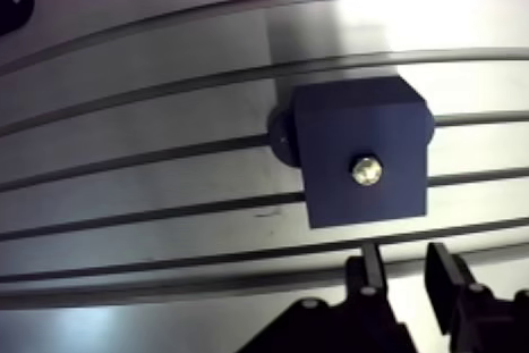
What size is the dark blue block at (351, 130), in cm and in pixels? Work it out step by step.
Actual size: about 9.5 cm
Edge pixels: (346, 80), (362, 223)
Apparent size = sqrt((362 - 346)^2 + (223 - 80)^2) = 144 px
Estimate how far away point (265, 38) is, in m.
0.274
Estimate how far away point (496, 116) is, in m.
0.317
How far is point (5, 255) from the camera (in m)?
0.348
